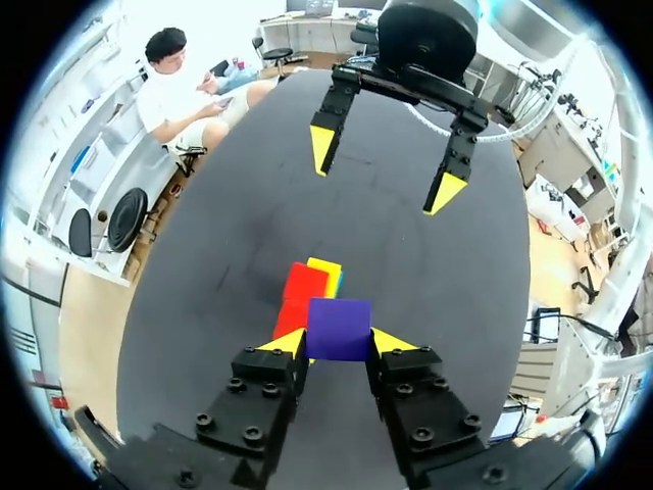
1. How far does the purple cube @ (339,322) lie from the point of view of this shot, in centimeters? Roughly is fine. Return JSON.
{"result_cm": 10}
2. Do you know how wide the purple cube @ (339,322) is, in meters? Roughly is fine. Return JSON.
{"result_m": 0.03}
